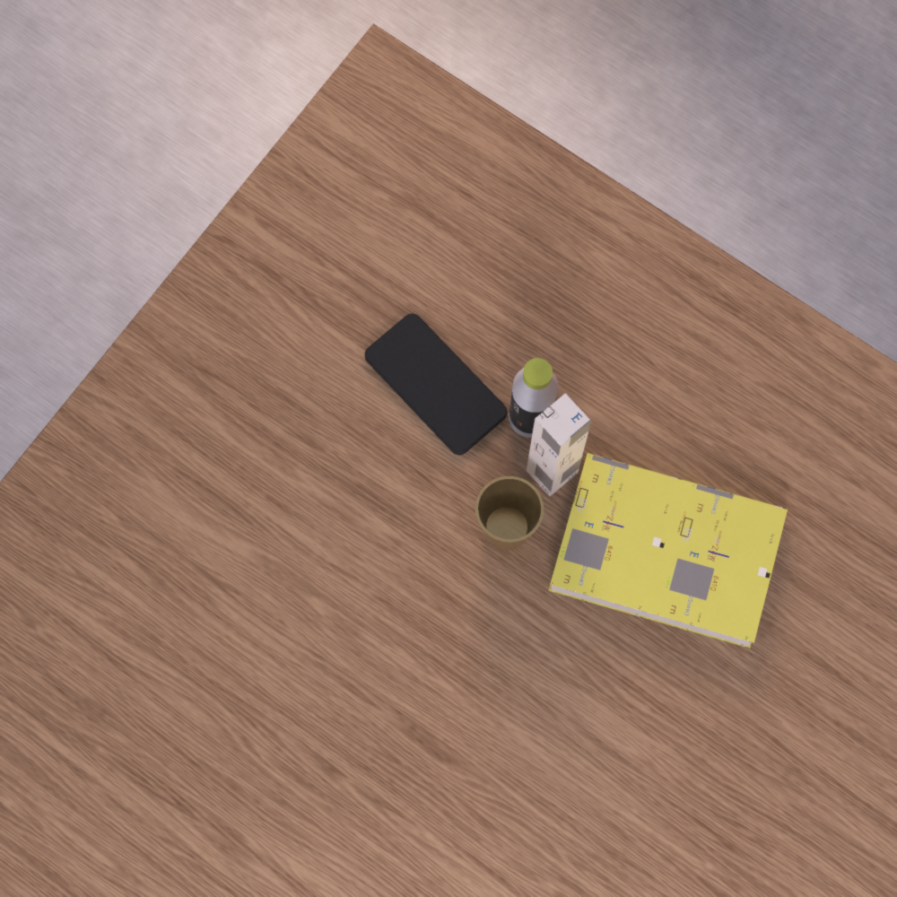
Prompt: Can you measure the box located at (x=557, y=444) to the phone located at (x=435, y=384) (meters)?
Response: 0.24m.

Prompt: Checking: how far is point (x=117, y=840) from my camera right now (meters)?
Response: 2.08m.

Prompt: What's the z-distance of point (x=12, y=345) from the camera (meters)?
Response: 3.14m.

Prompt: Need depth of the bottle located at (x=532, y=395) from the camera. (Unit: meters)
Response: 2.09m.

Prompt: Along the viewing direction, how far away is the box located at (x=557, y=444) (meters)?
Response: 2.02m.

